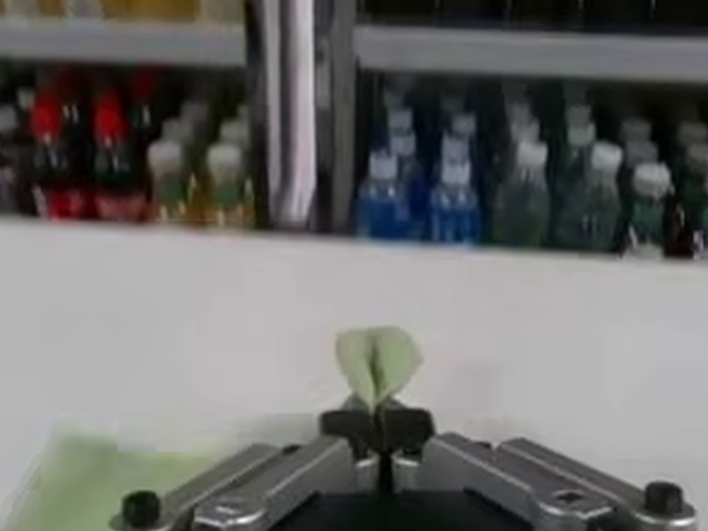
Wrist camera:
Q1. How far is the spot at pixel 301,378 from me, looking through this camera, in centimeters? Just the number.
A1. 26.7

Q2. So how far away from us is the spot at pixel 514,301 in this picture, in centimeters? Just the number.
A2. 30.3

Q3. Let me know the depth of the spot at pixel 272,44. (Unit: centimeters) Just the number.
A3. 70.8

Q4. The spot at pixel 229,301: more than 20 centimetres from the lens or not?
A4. yes

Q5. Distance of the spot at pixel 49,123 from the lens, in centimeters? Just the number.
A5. 91.9

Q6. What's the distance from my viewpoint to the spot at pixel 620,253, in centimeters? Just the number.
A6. 90.8

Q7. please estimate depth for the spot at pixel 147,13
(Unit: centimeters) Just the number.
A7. 84.0

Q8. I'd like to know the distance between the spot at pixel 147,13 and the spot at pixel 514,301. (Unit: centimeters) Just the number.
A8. 66.8

